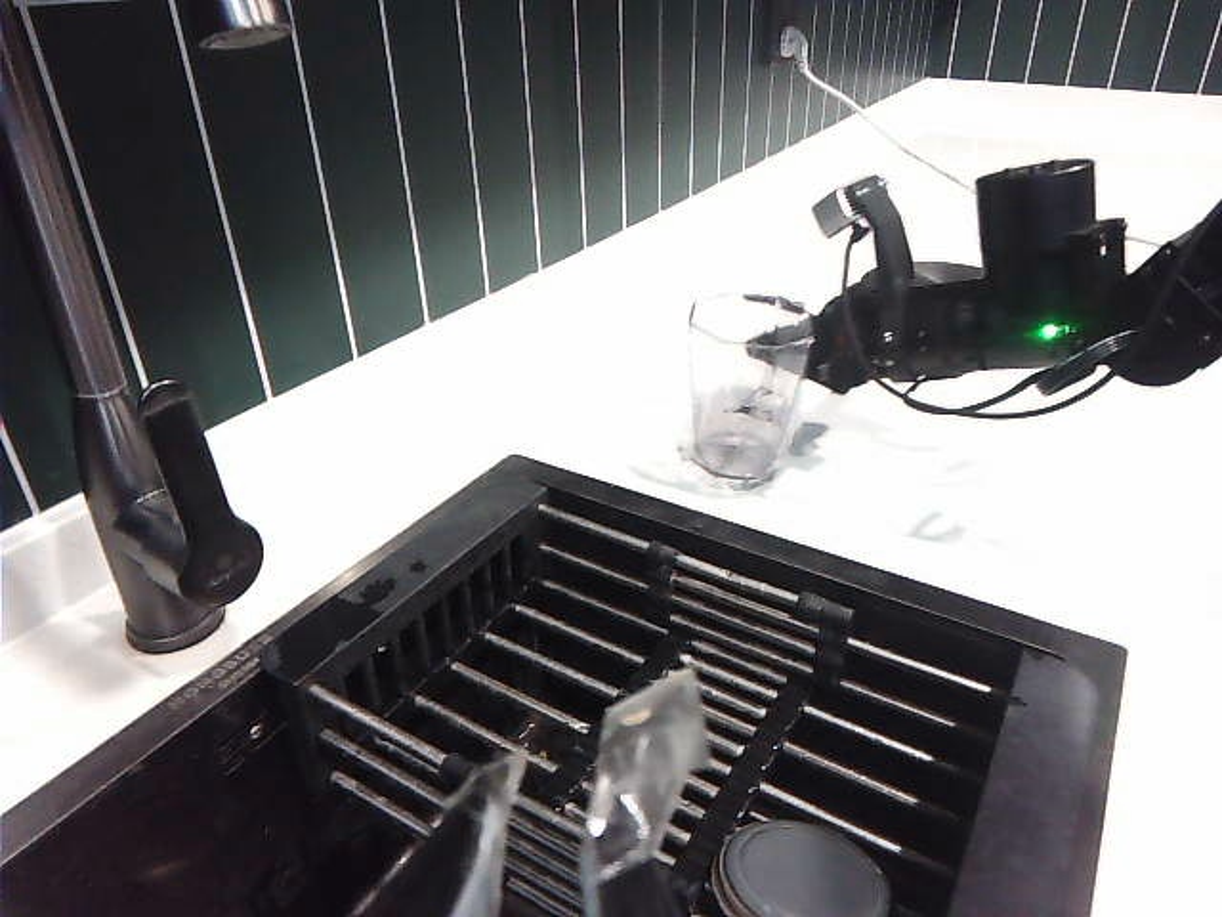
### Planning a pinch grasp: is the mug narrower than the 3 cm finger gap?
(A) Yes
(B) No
(B)

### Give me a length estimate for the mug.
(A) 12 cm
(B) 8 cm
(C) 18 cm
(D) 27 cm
(A)

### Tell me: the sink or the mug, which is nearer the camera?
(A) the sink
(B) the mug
(A)

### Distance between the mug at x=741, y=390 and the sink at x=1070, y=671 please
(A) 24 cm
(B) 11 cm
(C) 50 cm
(A)

